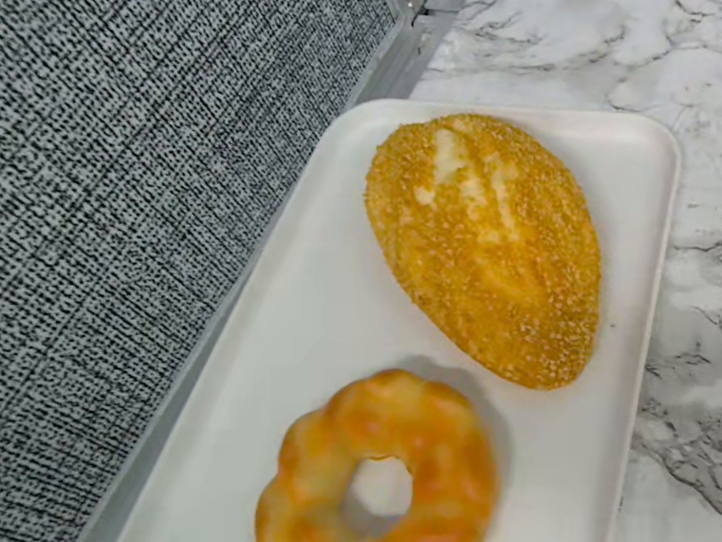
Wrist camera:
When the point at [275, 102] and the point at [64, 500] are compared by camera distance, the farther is the point at [275, 102].
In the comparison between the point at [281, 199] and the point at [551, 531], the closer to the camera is the point at [551, 531].
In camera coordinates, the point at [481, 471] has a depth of twenty-six centimetres.
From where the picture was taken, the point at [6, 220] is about thirty-nine centimetres away.
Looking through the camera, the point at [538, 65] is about forty-one centimetres away.
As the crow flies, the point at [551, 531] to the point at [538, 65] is twenty-eight centimetres.
